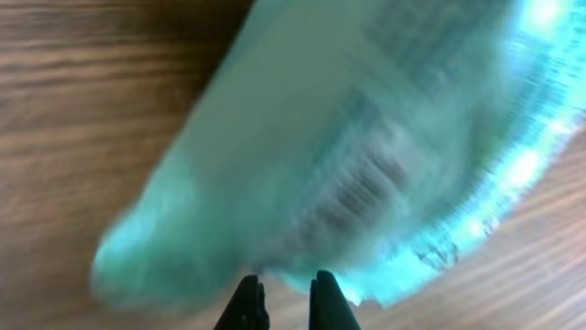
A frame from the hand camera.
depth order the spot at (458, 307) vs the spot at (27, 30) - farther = the spot at (458, 307)
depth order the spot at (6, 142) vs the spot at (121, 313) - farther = the spot at (121, 313)
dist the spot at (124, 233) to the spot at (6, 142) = 1.1 in
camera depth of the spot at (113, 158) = 3.0 in
